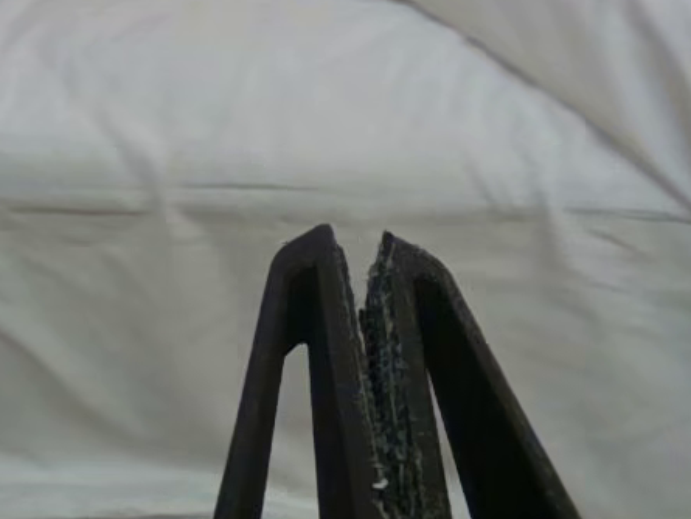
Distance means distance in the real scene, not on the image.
### How distant is pixel (120, 260) from pixel (382, 41)?
179mm

### Which of pixel (634, 56) and the bed located at (100, 369) is at the greater distance from the camera?
the bed located at (100, 369)

### Say the depth of pixel (480, 229).
489mm

### How far away does pixel (511, 236) sit from the point where this was shot?
488mm

### depth from camera for pixel (522, 117)
495mm

